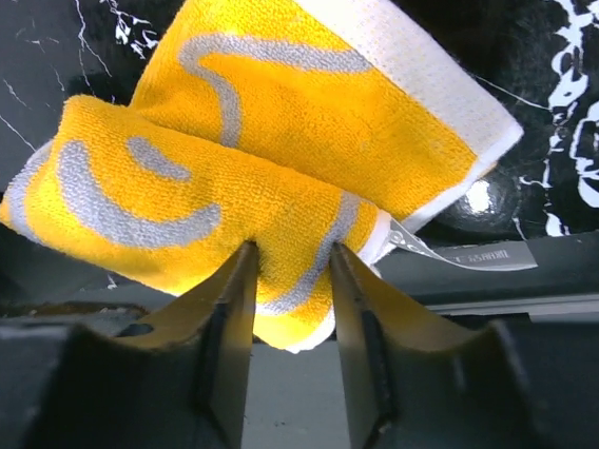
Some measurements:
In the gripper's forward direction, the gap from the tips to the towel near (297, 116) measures 3.7 cm.
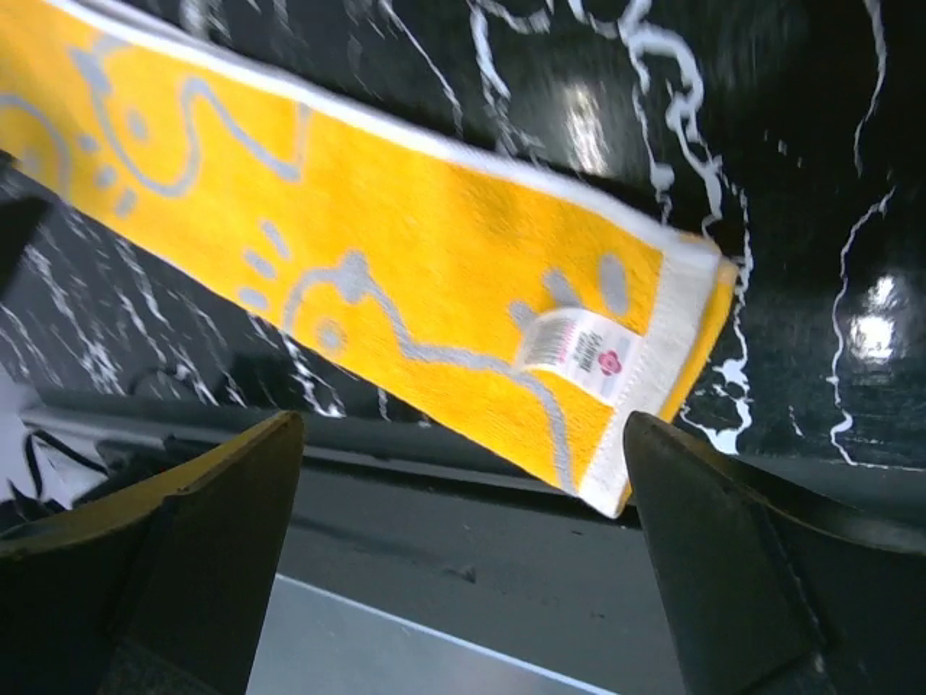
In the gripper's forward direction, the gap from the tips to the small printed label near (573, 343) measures 5.5 cm.
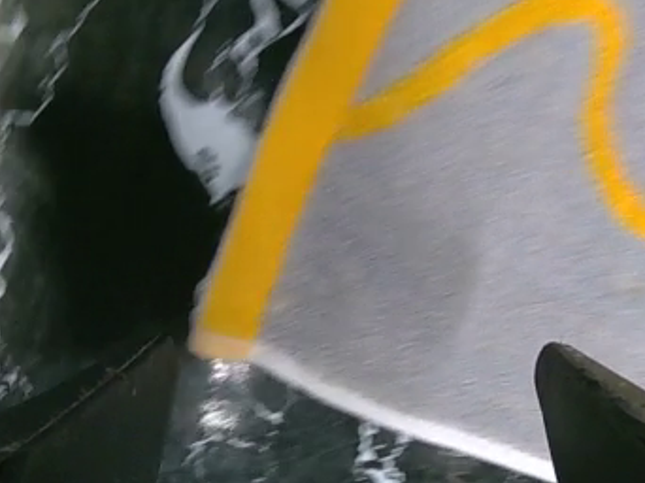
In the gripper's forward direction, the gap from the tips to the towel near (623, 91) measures 6.4 cm.
